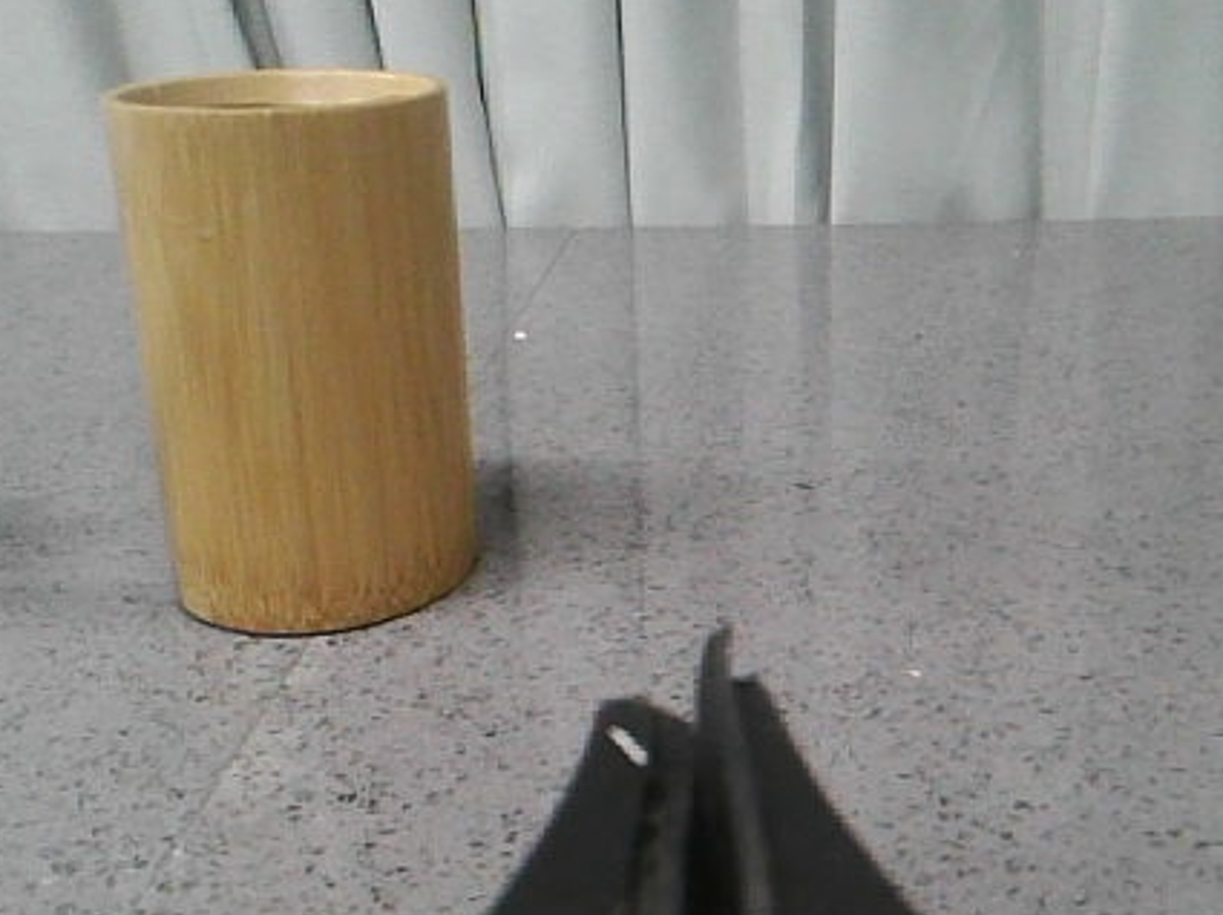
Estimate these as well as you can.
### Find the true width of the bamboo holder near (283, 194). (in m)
0.076 metres

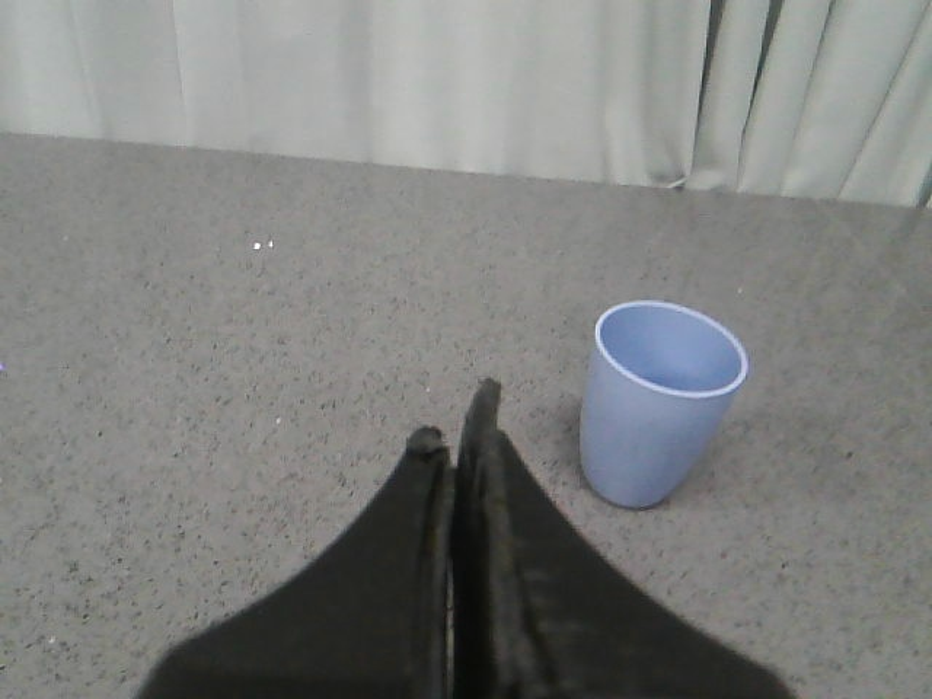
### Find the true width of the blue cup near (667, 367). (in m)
0.070 metres

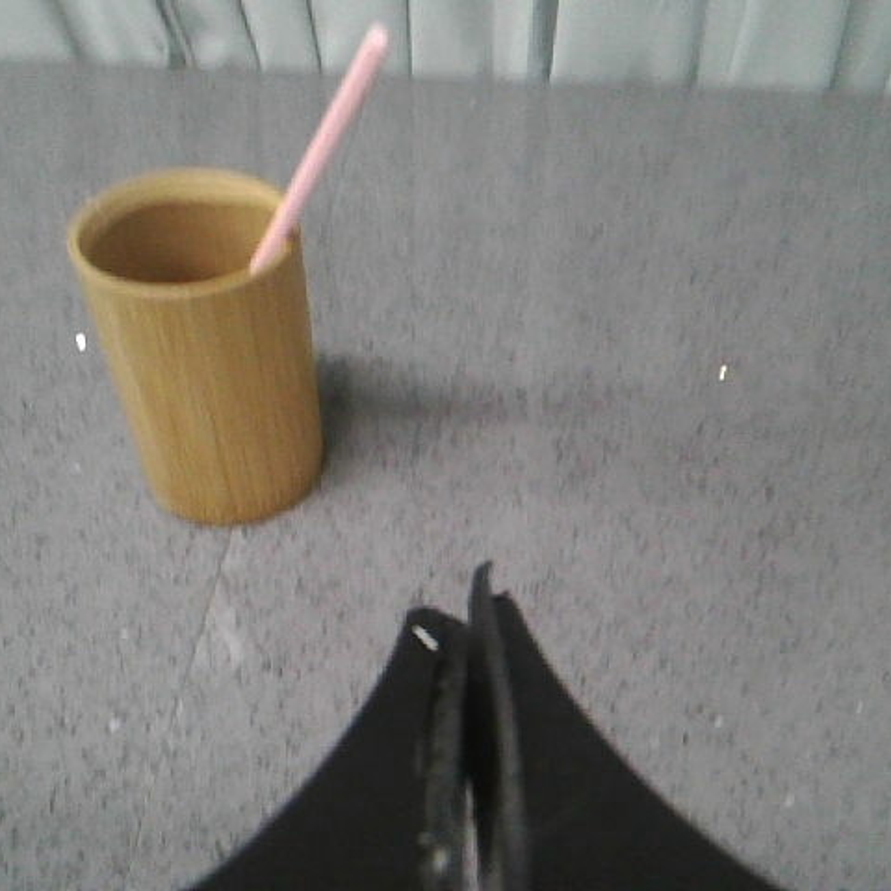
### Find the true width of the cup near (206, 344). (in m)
0.076 metres

